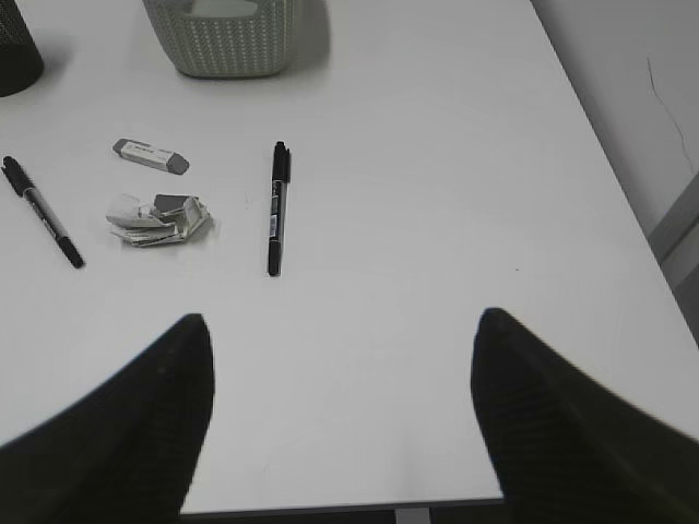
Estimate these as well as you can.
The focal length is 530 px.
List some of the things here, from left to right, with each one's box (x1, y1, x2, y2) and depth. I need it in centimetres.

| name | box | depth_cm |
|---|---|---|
| black mesh cup | [0, 0, 44, 97] | 50.7 |
| black marker pen | [2, 156, 84, 269] | 43.5 |
| crumpled paper | [106, 194, 211, 247] | 39.4 |
| white eraser | [112, 139, 189, 175] | 45.1 |
| gray plastic basket | [143, 0, 303, 78] | 48.9 |
| black marker pen | [268, 142, 291, 276] | 45.7 |

